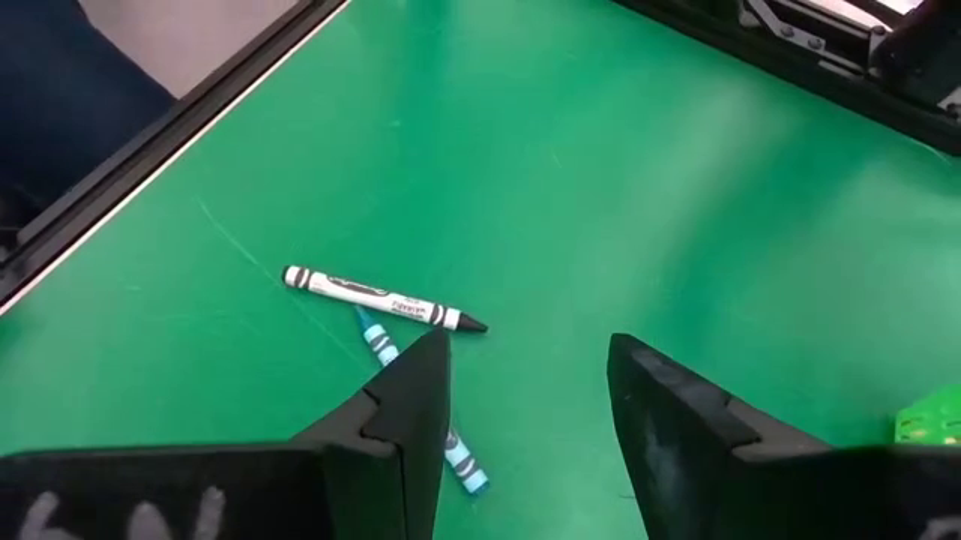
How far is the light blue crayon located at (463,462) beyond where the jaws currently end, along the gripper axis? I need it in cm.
Roughly 5.7cm.
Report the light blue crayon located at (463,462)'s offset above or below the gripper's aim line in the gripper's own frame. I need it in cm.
Move 8.2cm down.
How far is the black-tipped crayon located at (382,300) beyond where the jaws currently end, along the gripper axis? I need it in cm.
Roughly 10.1cm.
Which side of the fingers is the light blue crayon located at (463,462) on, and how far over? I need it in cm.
That's 2.0cm to the left.
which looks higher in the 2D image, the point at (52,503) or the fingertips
The fingertips are higher in the 2D image.
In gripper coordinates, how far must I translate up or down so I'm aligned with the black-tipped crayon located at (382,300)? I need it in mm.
The gripper should go 31mm down.
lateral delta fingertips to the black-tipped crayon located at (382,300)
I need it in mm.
About 57mm to the left.
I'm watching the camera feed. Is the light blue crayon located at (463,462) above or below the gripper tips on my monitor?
The light blue crayon located at (463,462) appears below the gripper tips in the picture.
